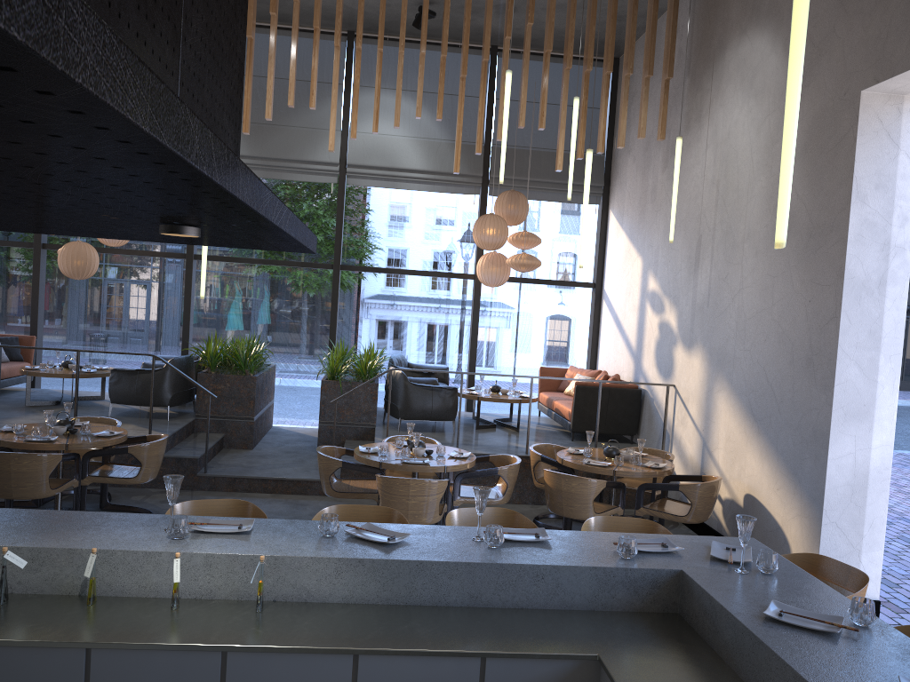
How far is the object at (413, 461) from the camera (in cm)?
668.1
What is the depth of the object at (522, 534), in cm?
350.3
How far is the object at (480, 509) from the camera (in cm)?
343.2
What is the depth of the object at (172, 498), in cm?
326.4
